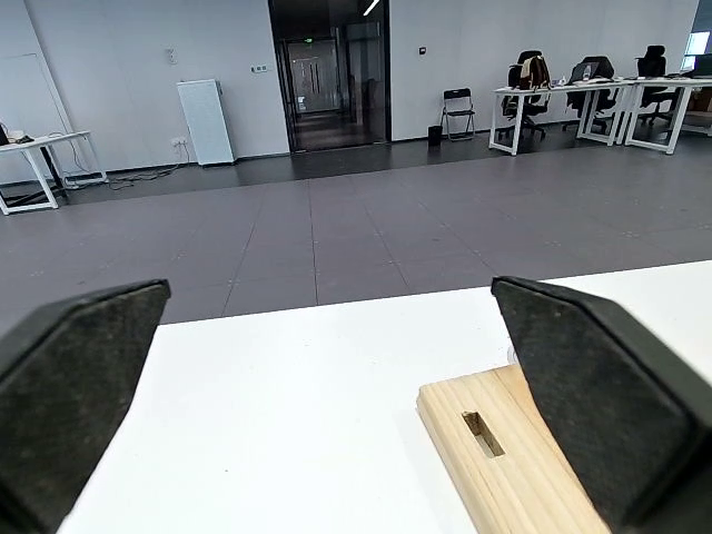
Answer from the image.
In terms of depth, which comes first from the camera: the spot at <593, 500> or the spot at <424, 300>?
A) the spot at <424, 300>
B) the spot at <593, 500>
B)
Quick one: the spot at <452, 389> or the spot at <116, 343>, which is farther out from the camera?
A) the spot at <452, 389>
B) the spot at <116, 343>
A)
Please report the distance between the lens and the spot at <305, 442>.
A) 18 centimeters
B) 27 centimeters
B)
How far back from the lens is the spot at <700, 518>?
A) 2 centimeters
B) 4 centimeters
B)
